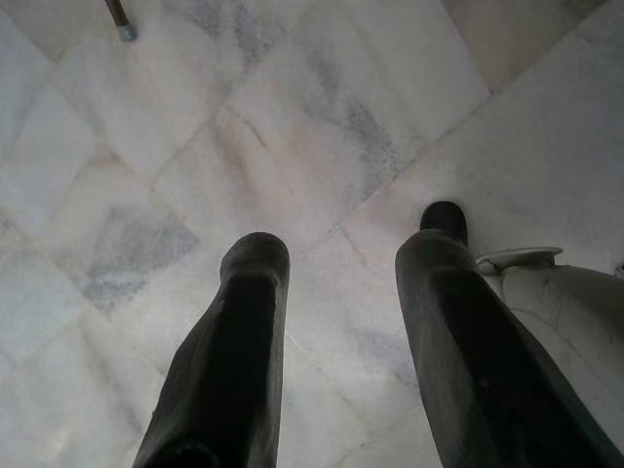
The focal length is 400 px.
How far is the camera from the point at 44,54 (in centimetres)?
68.1

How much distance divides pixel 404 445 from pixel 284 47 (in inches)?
26.32

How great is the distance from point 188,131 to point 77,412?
0.591m

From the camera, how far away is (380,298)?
635 millimetres

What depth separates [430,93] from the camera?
57.8 centimetres

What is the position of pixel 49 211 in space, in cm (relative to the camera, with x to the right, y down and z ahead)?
(-48.6, -4.1, 72.3)

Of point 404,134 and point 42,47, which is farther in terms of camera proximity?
point 42,47

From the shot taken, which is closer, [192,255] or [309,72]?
[309,72]

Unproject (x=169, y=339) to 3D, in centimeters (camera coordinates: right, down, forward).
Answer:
(-26.4, 19.1, 71.6)

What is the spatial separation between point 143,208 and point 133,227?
0.137ft

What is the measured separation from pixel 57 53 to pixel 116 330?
0.494 meters

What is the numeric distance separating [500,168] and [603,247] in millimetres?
181

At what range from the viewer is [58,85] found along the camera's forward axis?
2.240 ft

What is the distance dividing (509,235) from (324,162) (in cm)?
29.6

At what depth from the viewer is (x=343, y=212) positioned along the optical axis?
62.5cm

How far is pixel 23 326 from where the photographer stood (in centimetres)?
76.8

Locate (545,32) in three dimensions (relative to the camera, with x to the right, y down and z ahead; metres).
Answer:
(0.315, -0.276, 0.547)

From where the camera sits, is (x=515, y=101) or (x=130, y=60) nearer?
(x=515, y=101)

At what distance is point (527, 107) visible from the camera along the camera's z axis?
55.8cm

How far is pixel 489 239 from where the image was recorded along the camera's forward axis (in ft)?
1.938

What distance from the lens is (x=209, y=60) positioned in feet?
2.067
